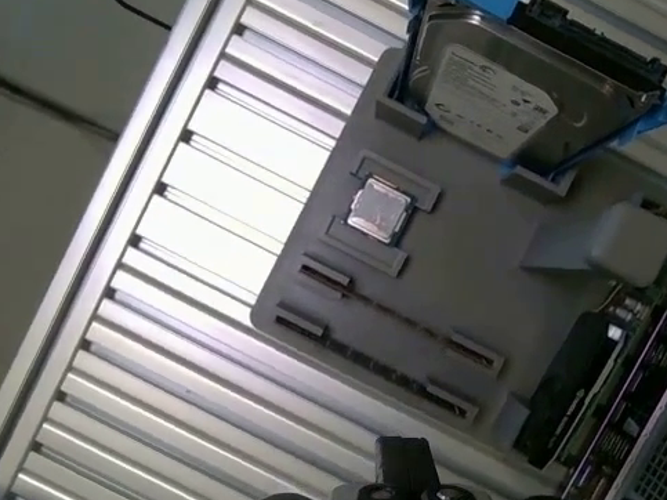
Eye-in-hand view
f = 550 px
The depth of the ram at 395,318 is 356mm.
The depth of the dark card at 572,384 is 285mm.
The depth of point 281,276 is 362mm.
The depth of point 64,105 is 1195mm.
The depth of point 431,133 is 358mm.
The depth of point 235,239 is 372mm.
